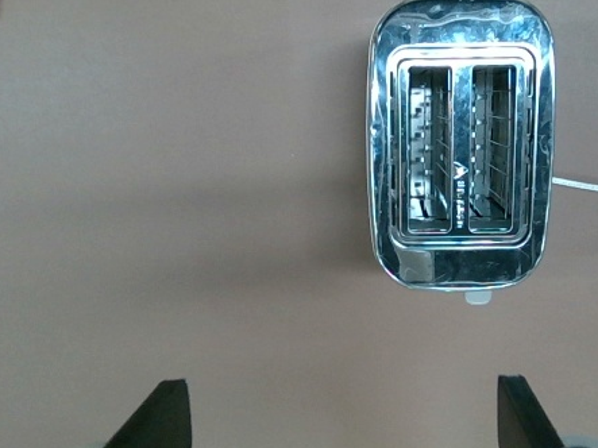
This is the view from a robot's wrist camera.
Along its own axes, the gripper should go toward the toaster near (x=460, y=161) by 3in to the right and 2in up.
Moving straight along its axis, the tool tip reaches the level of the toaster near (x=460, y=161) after 11in.
